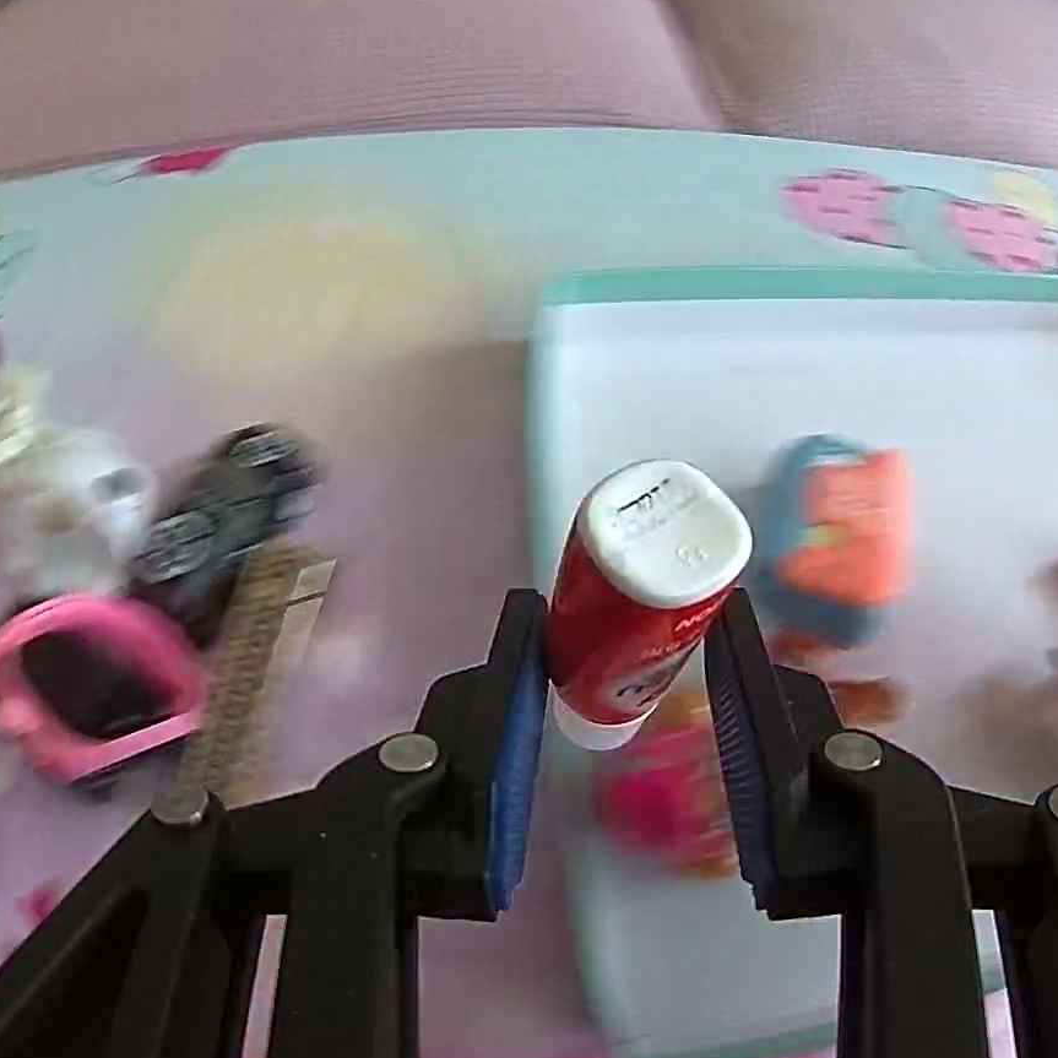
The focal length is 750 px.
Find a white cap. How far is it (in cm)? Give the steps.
Position in the image: (666, 536)
Opposite edges: (615, 472), (714, 595)
Apparent size = √((714 − 615)² + (595 − 472)²) = 158 px
True size ≈ 2.0 cm
Distance from the camera = focal length × true size / apparent size = 750 × 2.0 / 158 = 9.5 cm
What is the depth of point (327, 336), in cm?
25.9
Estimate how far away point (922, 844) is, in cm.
6.1
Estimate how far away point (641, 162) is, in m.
0.340
